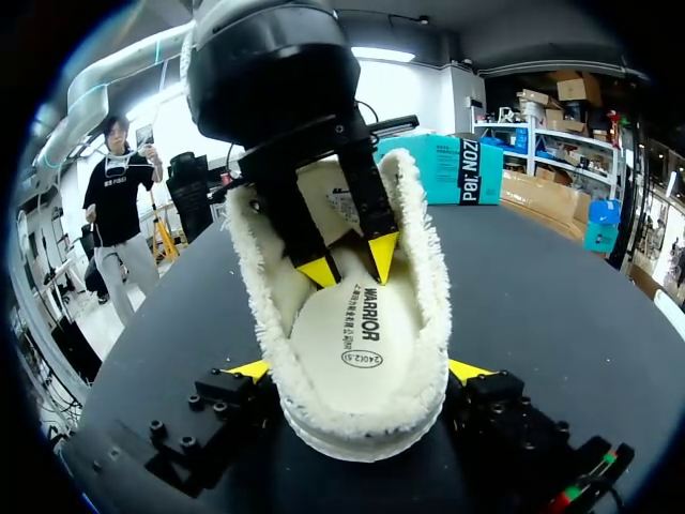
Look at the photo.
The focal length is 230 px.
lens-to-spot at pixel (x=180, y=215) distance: 1.5 metres.
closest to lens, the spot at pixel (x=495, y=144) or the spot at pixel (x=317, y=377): The spot at pixel (x=317, y=377).
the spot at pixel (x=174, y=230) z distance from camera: 2.5 metres.
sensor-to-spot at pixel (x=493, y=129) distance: 2.4 metres.
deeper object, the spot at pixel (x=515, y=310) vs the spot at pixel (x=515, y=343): The spot at pixel (x=515, y=310).
